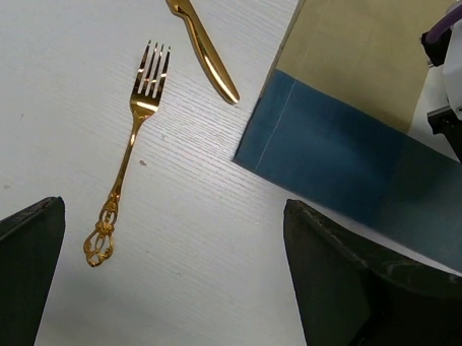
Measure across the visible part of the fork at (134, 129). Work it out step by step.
True size ≈ 21.1 cm
Endpoints: (92, 266), (161, 44)
Size in the image = √((161 − 92)² + (266 − 44)²) = 232 px
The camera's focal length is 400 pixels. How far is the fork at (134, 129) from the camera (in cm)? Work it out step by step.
Distance = focal length × true size ÷ size in the image = 400 × 21.1 ÷ 232 = 36.4 cm
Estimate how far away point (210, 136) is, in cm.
37.0
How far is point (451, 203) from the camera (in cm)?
38.6
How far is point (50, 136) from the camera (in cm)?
35.6
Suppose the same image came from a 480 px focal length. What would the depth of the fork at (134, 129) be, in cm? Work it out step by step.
Distance = focal length × true size ÷ size in the image = 480 × 21.1 ÷ 232 = 43.7 cm
